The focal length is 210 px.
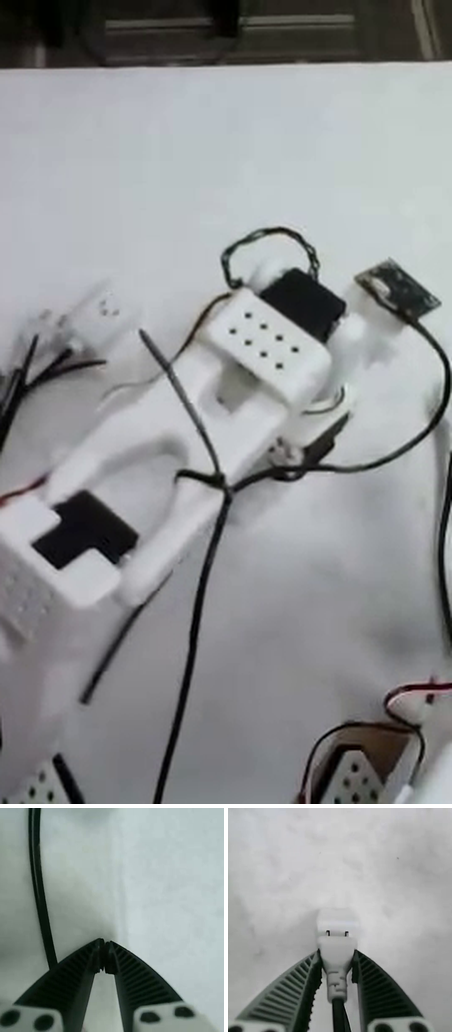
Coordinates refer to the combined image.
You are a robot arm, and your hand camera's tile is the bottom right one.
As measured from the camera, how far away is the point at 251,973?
0.176 meters

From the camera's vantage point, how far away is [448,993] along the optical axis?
0.608 ft

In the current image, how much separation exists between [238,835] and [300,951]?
0.091 metres

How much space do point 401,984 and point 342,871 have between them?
0.360ft

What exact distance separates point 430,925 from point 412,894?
0.095ft

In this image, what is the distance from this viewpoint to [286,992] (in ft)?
0.303

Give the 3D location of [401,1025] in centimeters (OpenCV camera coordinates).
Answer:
(2.2, 3.7, 7.5)

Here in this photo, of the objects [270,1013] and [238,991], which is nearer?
[270,1013]

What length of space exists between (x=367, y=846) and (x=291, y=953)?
0.098m

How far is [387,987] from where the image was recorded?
97mm

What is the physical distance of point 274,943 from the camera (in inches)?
6.40

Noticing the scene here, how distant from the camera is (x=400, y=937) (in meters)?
0.161

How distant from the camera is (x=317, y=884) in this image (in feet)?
0.467

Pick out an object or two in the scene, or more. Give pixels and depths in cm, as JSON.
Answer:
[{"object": "white socket block", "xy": [336, 920], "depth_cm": 14.0}, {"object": "white two-prong plug", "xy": [336, 948], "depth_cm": 12.5}]

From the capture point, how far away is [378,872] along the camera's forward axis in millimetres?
139

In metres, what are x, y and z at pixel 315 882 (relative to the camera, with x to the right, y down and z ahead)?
(-0.016, -0.025, 0.142)

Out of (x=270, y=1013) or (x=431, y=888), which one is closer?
(x=270, y=1013)

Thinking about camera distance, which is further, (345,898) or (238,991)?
(238,991)
